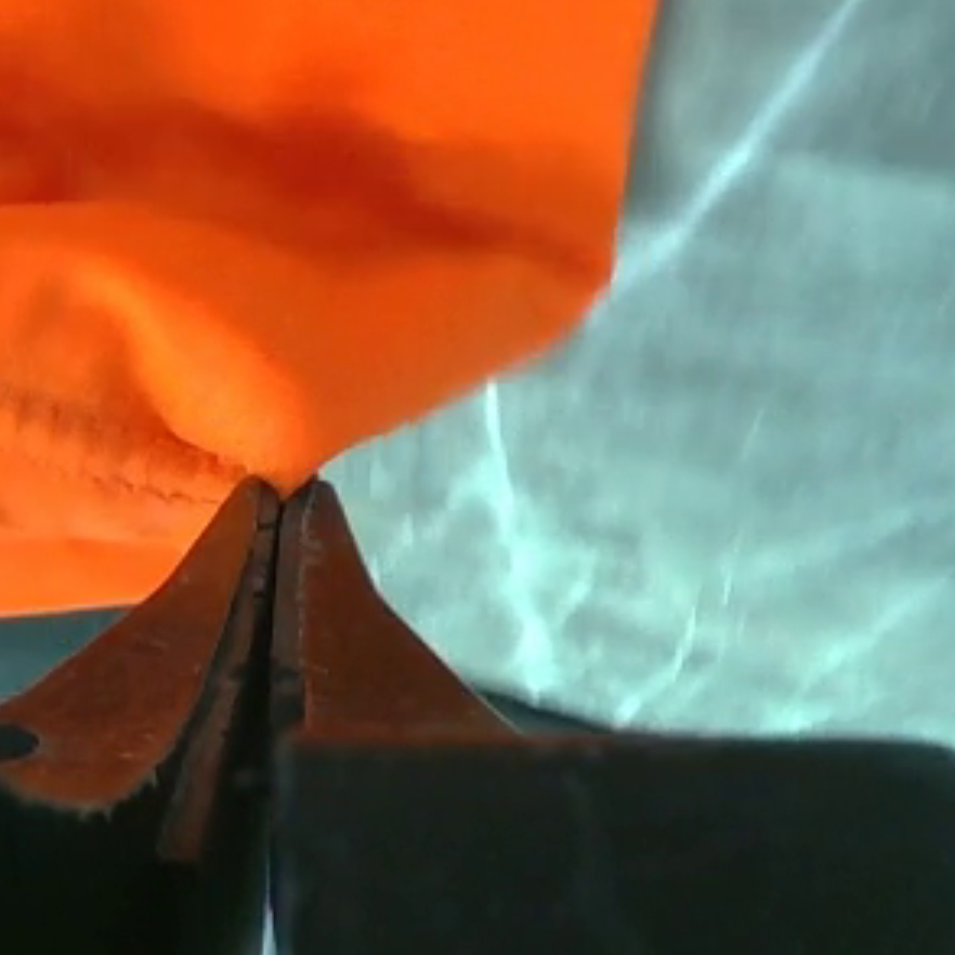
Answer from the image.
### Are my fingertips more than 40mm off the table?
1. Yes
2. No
1.

